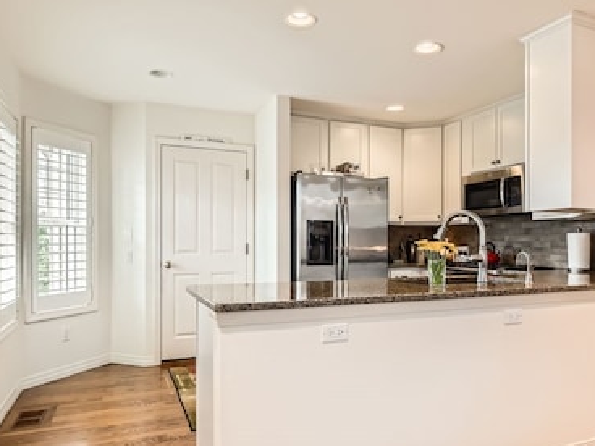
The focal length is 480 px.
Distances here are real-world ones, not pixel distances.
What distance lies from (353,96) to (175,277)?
92.2 inches

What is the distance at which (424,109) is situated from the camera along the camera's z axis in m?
4.53

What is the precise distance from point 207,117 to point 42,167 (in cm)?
152

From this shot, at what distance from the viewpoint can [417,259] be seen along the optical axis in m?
5.10

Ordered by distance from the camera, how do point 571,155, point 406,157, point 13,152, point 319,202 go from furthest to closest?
point 406,157
point 319,202
point 13,152
point 571,155

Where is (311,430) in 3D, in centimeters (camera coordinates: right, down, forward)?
(6, 82, 184)

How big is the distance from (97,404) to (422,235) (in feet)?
11.8

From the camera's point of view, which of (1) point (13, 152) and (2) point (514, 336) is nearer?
(2) point (514, 336)

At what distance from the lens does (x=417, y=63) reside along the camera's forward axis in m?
3.38

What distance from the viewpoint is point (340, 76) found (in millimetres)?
3657

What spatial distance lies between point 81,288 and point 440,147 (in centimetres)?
375

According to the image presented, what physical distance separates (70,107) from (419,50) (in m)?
2.99

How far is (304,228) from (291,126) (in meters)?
1.02

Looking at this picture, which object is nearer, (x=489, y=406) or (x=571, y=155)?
(x=489, y=406)

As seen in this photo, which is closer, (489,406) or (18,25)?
(489,406)

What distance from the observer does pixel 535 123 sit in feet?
9.16

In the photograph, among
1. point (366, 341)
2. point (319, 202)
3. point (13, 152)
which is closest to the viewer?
point (366, 341)

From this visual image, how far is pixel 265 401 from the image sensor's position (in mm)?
1781

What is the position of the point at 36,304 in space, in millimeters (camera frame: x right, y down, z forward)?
(-2092, 669, 3976)

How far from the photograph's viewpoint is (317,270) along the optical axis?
419 centimetres

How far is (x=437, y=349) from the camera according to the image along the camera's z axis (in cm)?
206

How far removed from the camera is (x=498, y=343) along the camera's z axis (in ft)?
7.20

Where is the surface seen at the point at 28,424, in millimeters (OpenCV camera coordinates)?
(-1695, 1281, 3077)
